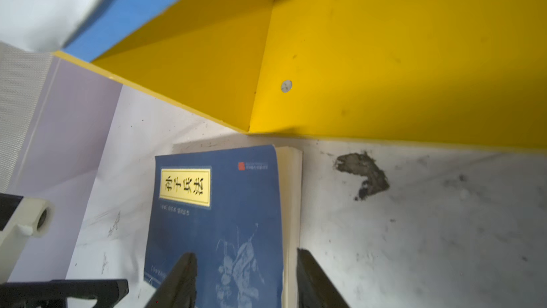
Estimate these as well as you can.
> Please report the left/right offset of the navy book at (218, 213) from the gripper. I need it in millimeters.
left 18 millimeters
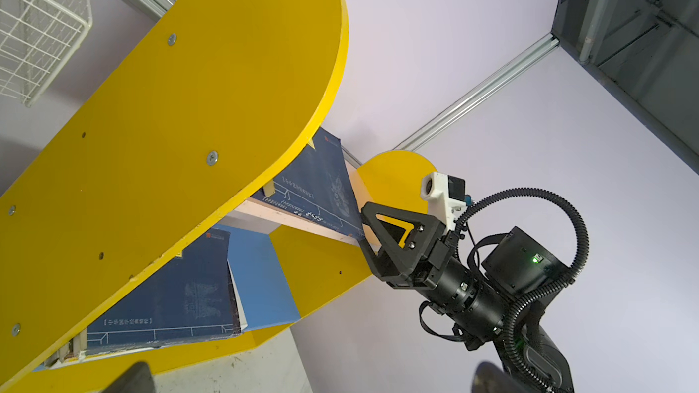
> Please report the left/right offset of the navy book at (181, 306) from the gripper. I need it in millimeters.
left 152 millimeters
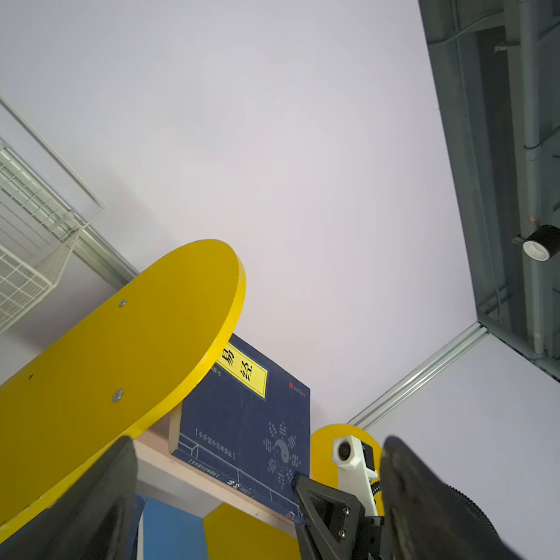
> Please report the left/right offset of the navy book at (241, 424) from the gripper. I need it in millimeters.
left 18 millimeters
